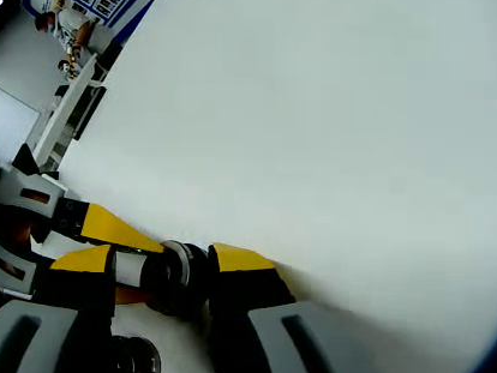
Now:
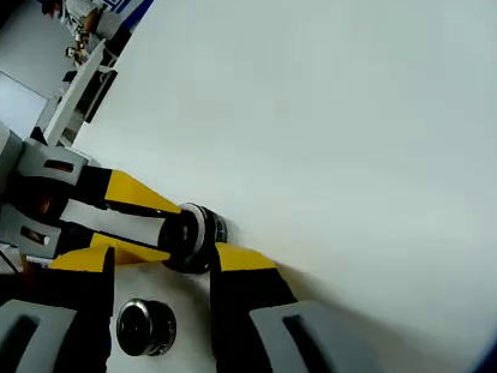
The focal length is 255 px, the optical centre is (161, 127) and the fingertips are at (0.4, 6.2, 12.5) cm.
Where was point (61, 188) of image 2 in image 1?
[38, 219]
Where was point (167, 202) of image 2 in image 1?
[148, 240]
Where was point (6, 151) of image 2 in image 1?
out of view
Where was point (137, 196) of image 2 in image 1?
[115, 232]
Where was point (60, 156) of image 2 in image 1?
[36, 185]
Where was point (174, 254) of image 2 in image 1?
[157, 295]
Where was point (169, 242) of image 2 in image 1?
[152, 283]
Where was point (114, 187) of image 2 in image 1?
[91, 223]
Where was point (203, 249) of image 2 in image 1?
[188, 287]
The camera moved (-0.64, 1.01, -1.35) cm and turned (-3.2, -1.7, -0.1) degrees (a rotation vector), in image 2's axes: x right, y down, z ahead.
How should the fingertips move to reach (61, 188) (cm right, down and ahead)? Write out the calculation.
Same point in image 1: (38, 219)
Lens distortion: too large to triangulate
Estimated depth ≈ 16.3 cm
Right of the camera ≈ -6.9 cm
Down from the camera ≈ 4.2 cm
From the fingertips = (right, down, depth) - fingertips = (-6.9, 4.2, 16.3) - (0.4, 6.2, 12.5) = (-7.3, -2.0, 3.8) cm
If I closed now, would that point be between the fingertips? no
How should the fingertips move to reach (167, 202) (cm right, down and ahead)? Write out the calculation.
Same point in image 1: (148, 240)
Lens distortion: too large to triangulate
Estimated depth ≈ 14.3 cm
Right of the camera = (x - centre x) * depth / focal length = (167 - 161) * 14.3 / 255 = 0.3 cm
Down from the camera = (y - centre y) * depth / focal length = (202 - 127) * 14.3 / 255 = 4.2 cm
From the fingertips = (right, down, depth) - fingertips = (0.3, 4.2, 14.3) - (0.4, 6.2, 12.5) = (-0.1, -2.0, 1.8) cm
If I closed now, would that point be between the fingertips? no
